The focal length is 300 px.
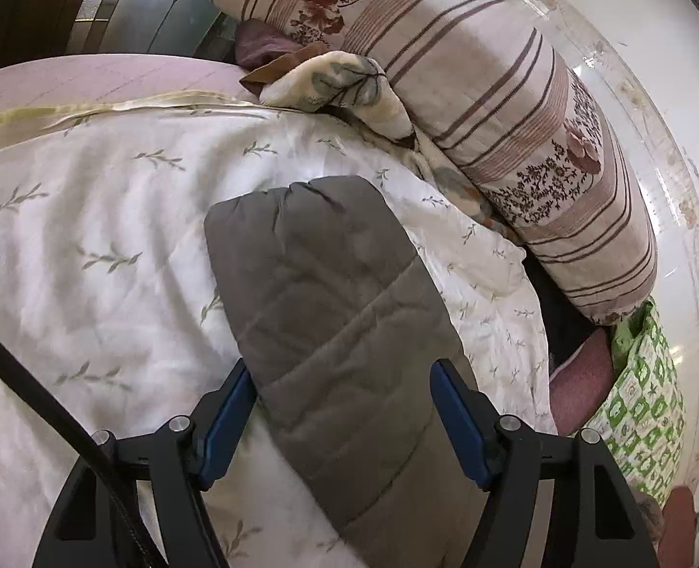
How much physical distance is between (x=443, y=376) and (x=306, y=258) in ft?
0.229

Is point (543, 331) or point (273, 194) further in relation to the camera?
point (543, 331)

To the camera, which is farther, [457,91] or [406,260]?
[457,91]

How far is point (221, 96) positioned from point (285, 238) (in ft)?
0.405

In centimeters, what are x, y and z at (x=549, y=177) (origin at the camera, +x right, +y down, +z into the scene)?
(20.6, -11.0, 24.3)

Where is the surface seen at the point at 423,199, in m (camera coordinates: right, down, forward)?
(0.064, -0.074, 0.248)

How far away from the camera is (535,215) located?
0.910 feet

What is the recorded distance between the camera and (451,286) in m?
0.259

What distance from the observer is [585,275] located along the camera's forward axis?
29.5 cm

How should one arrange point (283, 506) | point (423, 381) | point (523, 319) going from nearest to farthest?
point (283, 506)
point (423, 381)
point (523, 319)

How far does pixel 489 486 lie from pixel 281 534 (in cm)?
8.0

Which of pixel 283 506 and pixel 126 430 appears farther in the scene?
pixel 283 506

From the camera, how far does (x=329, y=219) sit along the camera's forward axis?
0.436ft

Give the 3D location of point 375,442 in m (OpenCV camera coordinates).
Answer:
(0.011, 0.066, 0.112)

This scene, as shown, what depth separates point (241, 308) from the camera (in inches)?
4.16

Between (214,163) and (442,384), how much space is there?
0.146 meters

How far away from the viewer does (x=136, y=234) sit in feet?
0.306

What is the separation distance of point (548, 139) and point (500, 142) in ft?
0.173

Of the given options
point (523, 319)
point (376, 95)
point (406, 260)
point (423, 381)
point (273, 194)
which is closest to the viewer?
point (273, 194)

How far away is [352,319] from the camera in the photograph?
127 millimetres

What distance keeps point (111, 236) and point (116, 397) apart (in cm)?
5.8

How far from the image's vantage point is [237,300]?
0.106 meters

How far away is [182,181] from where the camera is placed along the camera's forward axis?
0.117m
